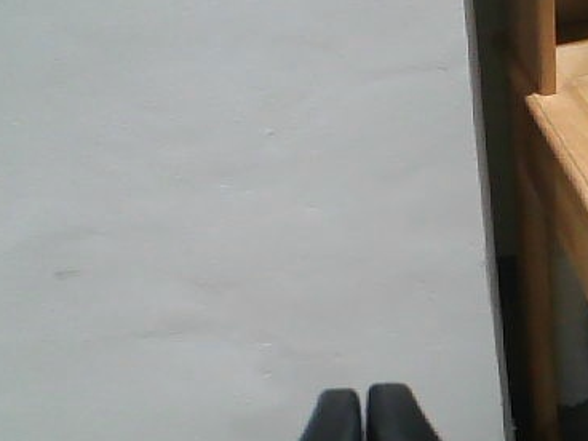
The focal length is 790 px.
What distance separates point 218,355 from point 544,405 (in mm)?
568

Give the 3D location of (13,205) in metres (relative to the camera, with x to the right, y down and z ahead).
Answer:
(-0.281, -0.015, 0.830)

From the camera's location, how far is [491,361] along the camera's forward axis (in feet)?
2.96

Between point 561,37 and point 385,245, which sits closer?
point 385,245

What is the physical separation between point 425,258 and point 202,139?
26.4cm

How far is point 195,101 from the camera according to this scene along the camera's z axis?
77.0cm

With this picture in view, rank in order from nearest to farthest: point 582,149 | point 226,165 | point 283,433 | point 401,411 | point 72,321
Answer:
point 401,411 < point 582,149 < point 226,165 < point 72,321 < point 283,433

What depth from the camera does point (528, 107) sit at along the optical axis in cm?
76.1

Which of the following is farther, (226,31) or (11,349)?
(11,349)

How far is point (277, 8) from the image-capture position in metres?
0.72

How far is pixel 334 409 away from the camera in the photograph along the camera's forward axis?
0.11 metres

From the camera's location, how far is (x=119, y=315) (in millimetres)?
888

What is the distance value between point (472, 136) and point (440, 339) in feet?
0.81

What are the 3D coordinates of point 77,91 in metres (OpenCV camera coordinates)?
(-0.202, -0.120, 0.770)

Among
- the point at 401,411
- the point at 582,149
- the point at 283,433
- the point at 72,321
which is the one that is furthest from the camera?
the point at 283,433

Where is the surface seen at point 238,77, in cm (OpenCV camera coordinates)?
(-5.1, -13.4, 75.7)

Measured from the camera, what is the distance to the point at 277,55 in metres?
0.74

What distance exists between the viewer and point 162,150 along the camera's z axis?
79.5cm

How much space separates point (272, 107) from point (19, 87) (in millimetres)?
234

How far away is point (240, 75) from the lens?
0.76m

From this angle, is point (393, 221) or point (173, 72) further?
point (393, 221)

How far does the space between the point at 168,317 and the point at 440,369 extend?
0.32 metres

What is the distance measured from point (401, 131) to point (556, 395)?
66.4cm
